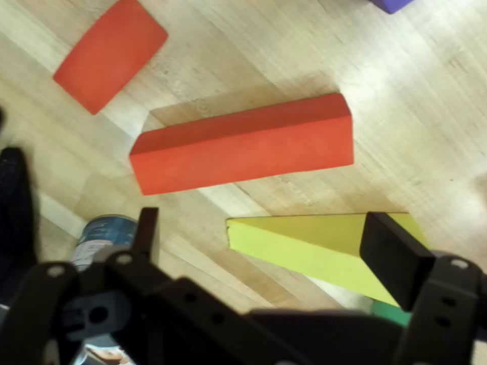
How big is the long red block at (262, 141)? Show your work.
Real size ~ 14.5 cm
Endpoints: (131, 164), (351, 127)
Size in pixels = sqrt((351 - 131)**2 + (164 - 127)**2) = 223 px
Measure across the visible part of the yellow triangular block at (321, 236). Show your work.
Real size ~ 5.3 cm
Endpoints: (308, 275), (329, 215)
Size in pixels = sqrt((329 - 308)**2 + (275 - 215)**2) = 64 px
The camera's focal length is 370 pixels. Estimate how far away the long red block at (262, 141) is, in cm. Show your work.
Depth = focal length * real size / size in pixels = 370 * 14.5 / 223 = 24.1 cm
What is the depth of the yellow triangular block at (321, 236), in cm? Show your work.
Depth = focal length * real size / size in pixels = 370 * 5.3 / 64 = 30.6 cm
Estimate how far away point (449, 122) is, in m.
0.255
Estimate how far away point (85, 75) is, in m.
0.232
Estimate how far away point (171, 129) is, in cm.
27.6
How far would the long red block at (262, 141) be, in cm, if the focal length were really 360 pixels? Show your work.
Depth = focal length * real size / size in pixels = 360 * 14.5 / 223 = 23.4 cm
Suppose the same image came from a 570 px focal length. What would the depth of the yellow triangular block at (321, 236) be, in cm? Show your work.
Depth = focal length * real size / size in pixels = 570 * 5.3 / 64 = 47.2 cm
